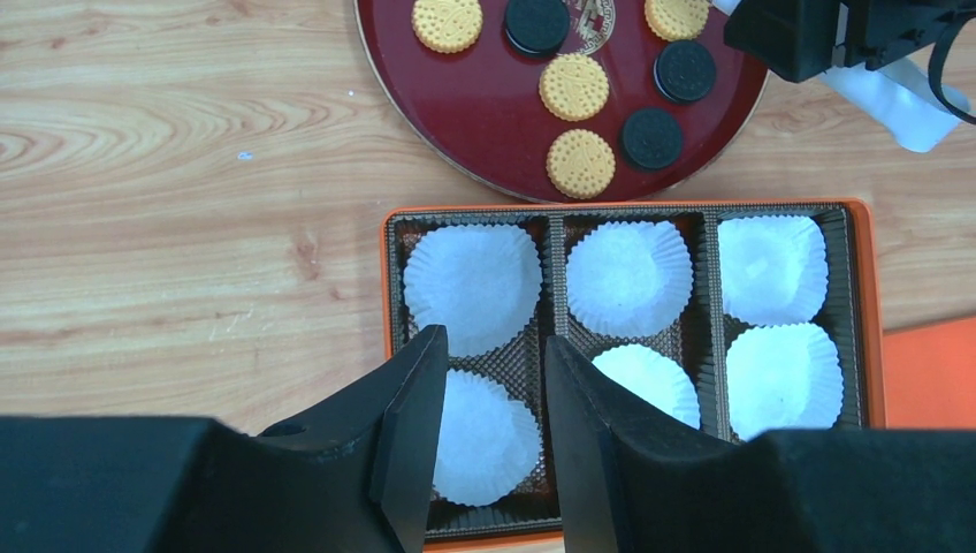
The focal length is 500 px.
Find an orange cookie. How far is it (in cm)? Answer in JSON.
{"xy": [574, 85], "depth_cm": 34.8}
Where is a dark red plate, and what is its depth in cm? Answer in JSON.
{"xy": [462, 95], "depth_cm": 34.8}
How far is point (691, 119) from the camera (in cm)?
36.7
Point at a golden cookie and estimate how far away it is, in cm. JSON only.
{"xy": [580, 164], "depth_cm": 34.6}
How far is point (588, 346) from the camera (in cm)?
33.9
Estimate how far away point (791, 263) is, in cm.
36.7
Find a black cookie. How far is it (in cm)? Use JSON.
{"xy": [652, 138], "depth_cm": 35.2}
